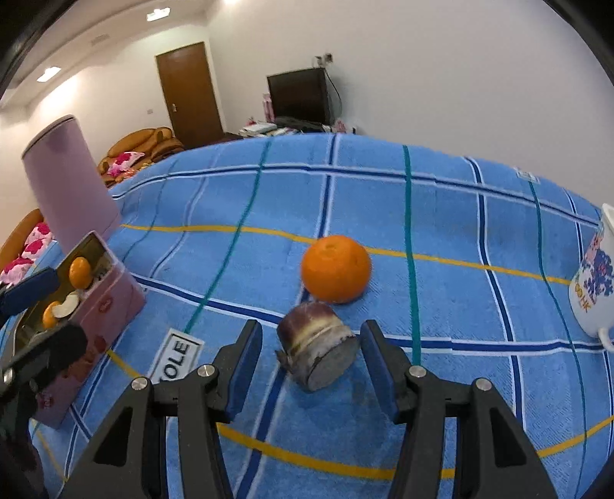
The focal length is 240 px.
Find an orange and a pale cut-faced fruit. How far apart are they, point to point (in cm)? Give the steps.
Orange: at (335, 267), depth ≈ 14.4 cm
Pale cut-faced fruit: at (321, 347), depth ≈ 10.0 cm
Offset across the image ≈ 3.6 cm
Depth offset = 14.4 − 10.0 = 4.4 cm
Straight-line distance = √(offset across the image² + depth offset²) = √(3.6² + 4.4²) = 5.7 cm
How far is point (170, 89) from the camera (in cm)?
256.3
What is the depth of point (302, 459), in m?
0.09
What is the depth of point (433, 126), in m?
0.93
